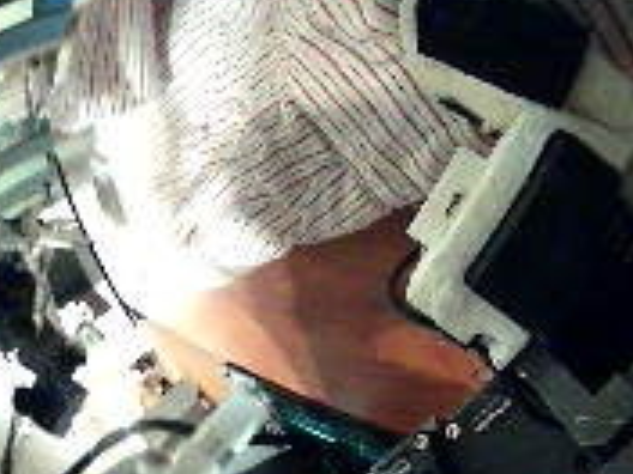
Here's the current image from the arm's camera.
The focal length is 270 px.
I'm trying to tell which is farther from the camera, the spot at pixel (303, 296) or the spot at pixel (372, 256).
the spot at pixel (303, 296)

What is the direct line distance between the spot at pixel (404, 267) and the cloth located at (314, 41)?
109 mm

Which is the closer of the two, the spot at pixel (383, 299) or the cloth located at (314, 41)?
the cloth located at (314, 41)

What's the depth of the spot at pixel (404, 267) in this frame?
128 mm

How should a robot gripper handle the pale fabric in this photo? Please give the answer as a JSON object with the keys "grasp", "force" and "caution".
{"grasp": "pinch an edge or a raised fold of the fabric", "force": "gentle but firm enough to prevent slipping", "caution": "lift slowly and avoid snagging the fabric on nearby equipment"}

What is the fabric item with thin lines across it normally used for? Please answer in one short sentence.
It appears to be a garment, which is normally worn on the body as clothing.

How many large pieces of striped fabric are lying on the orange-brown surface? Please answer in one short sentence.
There is one large piece of striped fabric on the surface.

